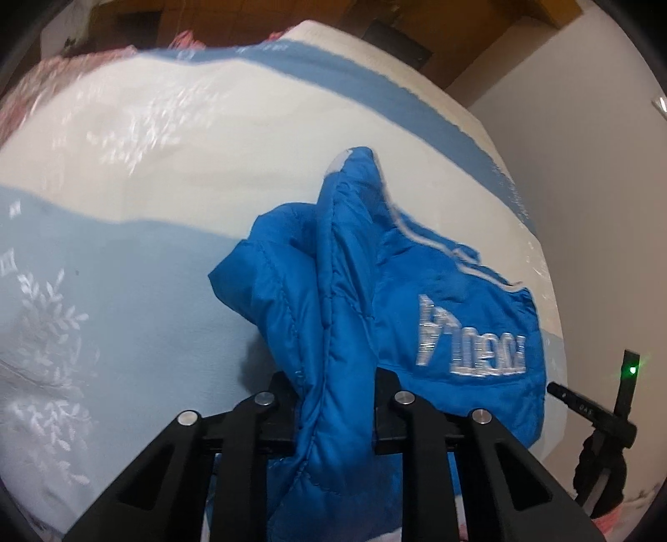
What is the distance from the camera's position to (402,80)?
60.4cm

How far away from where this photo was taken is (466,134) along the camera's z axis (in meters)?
0.665

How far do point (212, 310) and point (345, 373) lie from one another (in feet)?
0.414

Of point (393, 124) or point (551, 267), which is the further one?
point (551, 267)

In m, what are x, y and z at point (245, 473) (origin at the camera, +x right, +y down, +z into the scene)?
(-0.021, 0.046, 0.046)

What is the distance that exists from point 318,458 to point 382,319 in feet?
0.362

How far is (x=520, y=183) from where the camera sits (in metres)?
1.130

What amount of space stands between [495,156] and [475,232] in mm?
680

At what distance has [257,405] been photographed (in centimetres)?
7.4

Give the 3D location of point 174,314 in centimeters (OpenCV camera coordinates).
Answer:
(-11.3, 2.2, 15.6)

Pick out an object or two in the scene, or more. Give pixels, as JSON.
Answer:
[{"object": "bright blue padded jacket", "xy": [458, 316]}, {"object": "green light", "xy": [633, 370]}, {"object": "pale wall", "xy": [584, 124]}]

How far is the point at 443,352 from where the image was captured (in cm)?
17.9

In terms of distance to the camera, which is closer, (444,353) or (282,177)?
(444,353)

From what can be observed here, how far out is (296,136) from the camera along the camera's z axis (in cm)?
27.1

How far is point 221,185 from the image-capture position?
0.206 m

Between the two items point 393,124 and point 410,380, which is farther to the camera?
point 393,124

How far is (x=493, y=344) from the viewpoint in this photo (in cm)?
21.0

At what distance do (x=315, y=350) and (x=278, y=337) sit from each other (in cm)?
1.4
